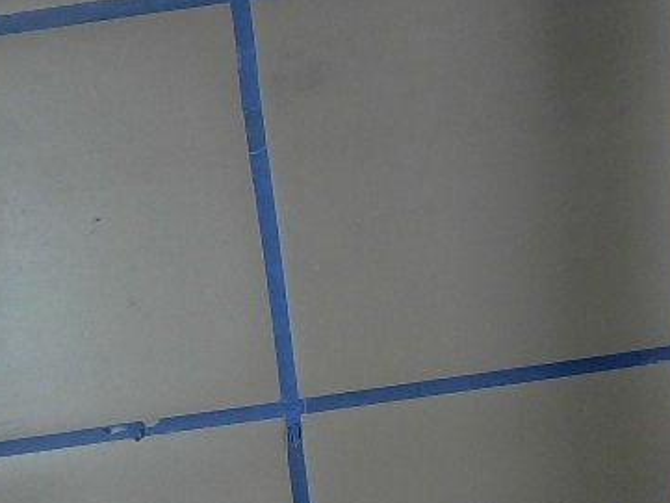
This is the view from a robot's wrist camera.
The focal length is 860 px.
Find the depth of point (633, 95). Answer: about 49.1 centimetres
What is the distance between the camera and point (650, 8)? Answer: about 48.0 centimetres
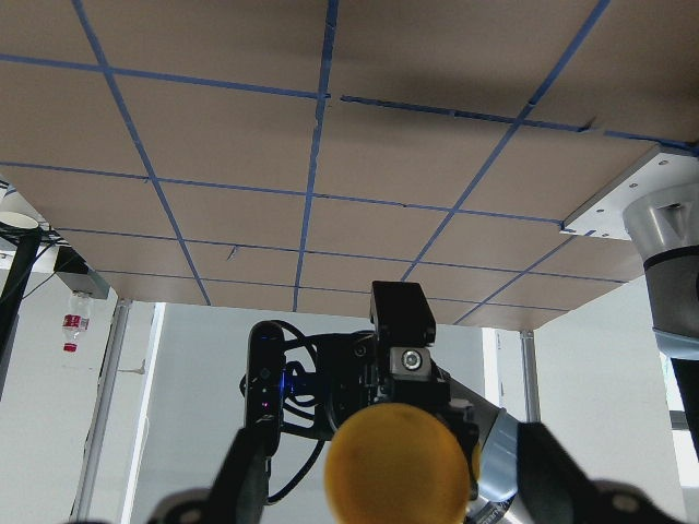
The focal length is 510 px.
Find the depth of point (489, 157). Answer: about 69.4 centimetres
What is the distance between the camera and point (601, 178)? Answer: about 73.0 centimetres
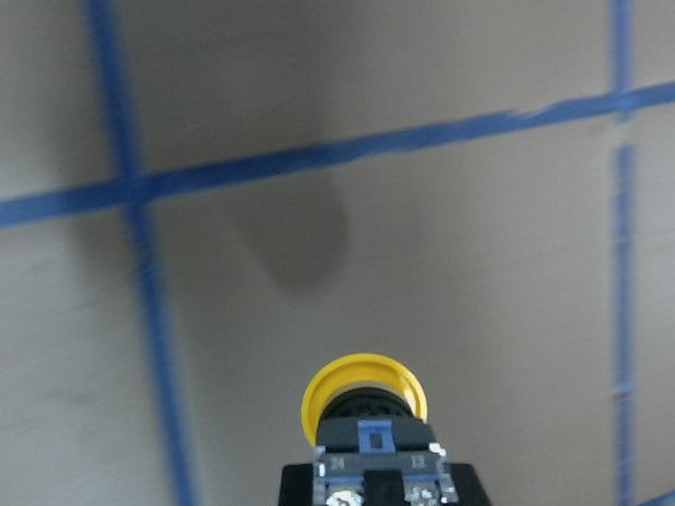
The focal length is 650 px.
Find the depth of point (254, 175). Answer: about 27.8 centimetres
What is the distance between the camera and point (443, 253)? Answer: about 31.6 centimetres
